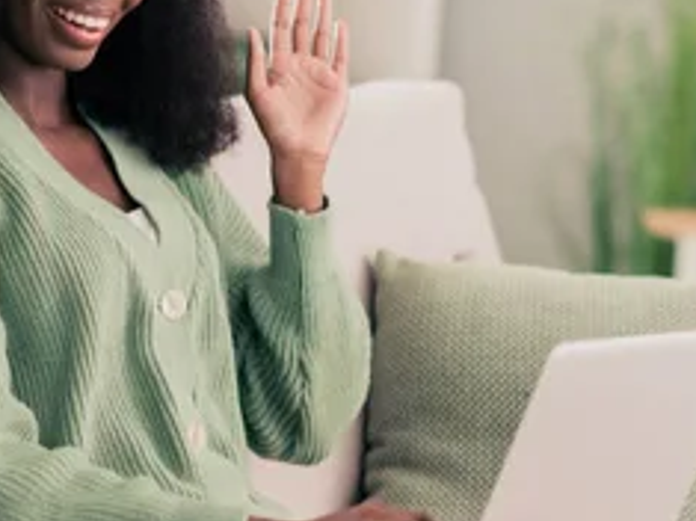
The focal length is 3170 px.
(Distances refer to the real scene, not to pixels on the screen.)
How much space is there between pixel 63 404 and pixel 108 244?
14 cm

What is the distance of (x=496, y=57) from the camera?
238 inches

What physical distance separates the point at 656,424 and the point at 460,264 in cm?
66

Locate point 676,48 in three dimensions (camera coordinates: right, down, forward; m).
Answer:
(0.57, -0.37, 5.54)

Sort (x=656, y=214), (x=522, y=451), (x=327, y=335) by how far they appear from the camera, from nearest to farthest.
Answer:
(x=522, y=451)
(x=327, y=335)
(x=656, y=214)

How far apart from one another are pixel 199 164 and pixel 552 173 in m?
3.21

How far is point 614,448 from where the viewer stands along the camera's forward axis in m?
2.39

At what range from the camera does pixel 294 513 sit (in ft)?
9.54

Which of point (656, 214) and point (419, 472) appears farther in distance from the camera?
point (656, 214)

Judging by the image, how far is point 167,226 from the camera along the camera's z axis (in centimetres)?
267

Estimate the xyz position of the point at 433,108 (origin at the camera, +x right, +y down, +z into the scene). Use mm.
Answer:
(90, -159, 3304)

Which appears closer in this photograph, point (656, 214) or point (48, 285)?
point (48, 285)

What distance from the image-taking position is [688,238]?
207 inches

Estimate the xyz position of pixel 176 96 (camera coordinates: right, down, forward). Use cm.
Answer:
(-15, -14, 275)

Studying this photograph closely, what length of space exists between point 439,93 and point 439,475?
0.52 metres

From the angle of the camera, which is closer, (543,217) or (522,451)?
(522,451)

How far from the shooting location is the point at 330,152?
2.92 meters

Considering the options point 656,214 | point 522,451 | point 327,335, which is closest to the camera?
point 522,451

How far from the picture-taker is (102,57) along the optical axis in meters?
2.76

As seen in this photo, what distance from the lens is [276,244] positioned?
108 inches

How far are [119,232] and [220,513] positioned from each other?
289 mm

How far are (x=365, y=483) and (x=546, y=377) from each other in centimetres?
83

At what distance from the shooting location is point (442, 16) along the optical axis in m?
6.13
